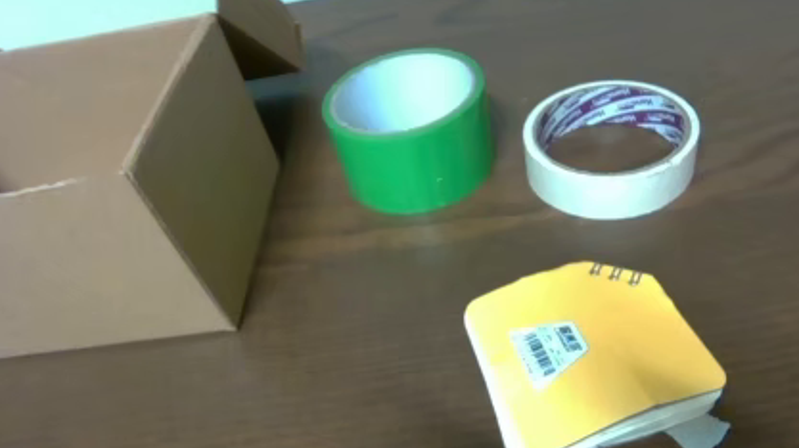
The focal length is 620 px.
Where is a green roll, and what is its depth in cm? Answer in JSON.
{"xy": [407, 110], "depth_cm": 36.9}
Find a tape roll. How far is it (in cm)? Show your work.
Pixel: (623, 194)
Edge pixels: (525, 150), (696, 150)
Size in the image = 696 − 525 = 171 px
Actual size ≈ 8.3 cm
Depth = focal length × actual size / size in the image = 620 × 8.3 / 171 = 30.1 cm
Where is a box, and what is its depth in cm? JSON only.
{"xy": [62, 163], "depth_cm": 37.5}
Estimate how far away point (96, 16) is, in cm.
55.9
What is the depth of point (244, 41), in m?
0.360
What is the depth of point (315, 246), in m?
0.335
